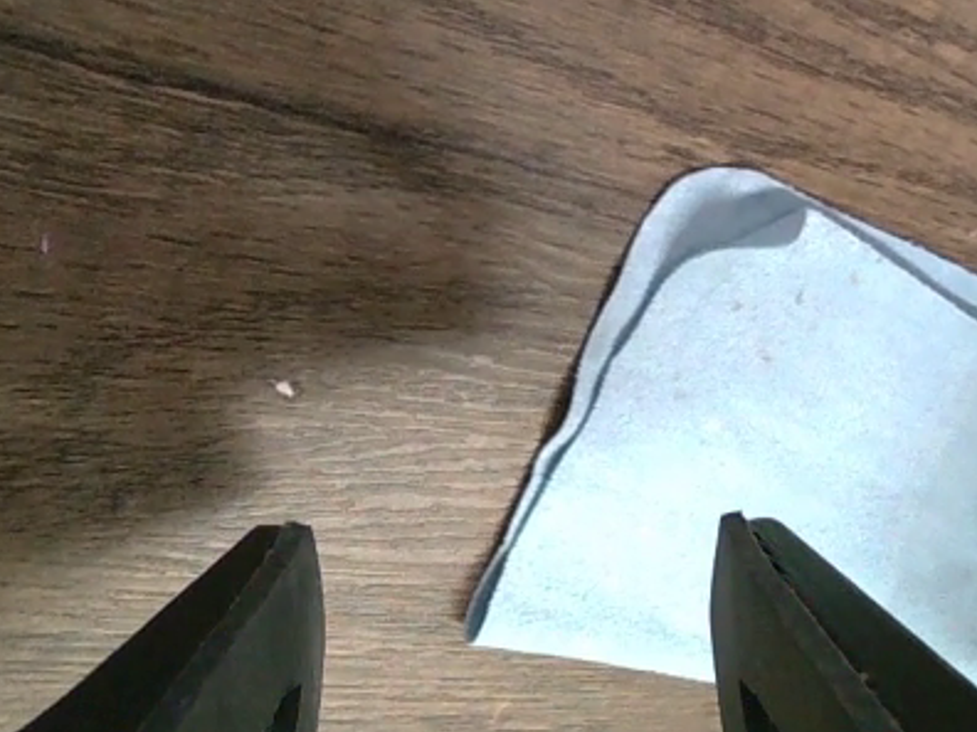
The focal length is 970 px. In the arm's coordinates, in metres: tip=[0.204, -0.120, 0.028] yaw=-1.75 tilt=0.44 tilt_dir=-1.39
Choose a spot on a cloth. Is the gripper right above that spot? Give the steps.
Cloth: at (790, 366)
Spot straight below the gripper: (438, 463)
Gap right in the image ≈ 0.051 m
Gap up in the image ≈ 0.003 m
Image right, in the arm's axes = (cos(yaw), sin(yaw)) = (cos(-1.75), sin(-1.75)) = (-0.178, -0.984)
Image up, in the arm's axes = (-sin(yaw), cos(yaw)) = (0.984, -0.178)
Move = gap right × image right + gap up × image up = 0.051 × (-0.178, -0.984) + 0.003 × (0.984, -0.178) = (-0.006, -0.051) m
Goal = tip + move = (0.204, -0.120) + (-0.006, -0.051) = (0.198, -0.171) m
Length of the move = √((-0.006)² + (-0.051)²) = 0.051 m
Lined up (within 0.02 m)? 0.051 ≥ 0.02, so no
